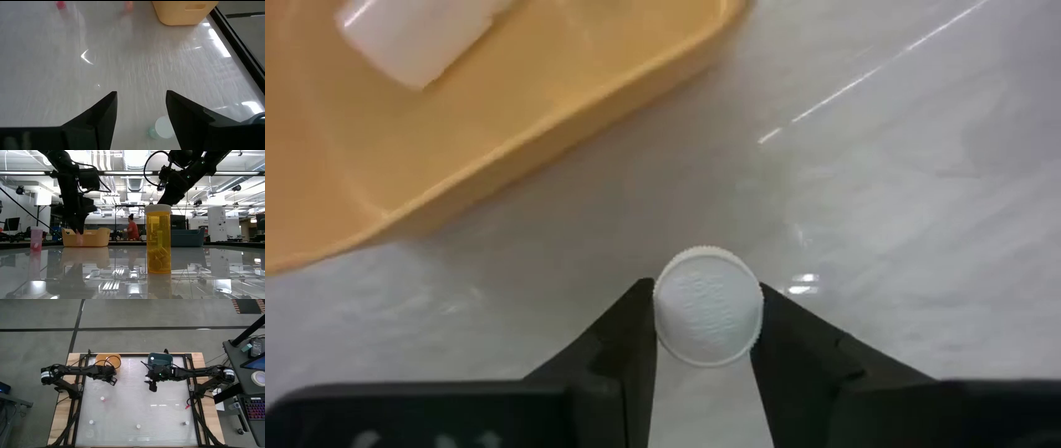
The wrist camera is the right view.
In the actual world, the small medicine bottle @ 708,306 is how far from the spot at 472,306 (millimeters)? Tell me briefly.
About 116 millimeters apart.
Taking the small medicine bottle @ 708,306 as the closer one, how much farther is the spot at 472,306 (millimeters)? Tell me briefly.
Approximately 73 millimeters.
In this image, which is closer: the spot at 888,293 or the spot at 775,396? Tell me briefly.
It's the spot at 775,396.
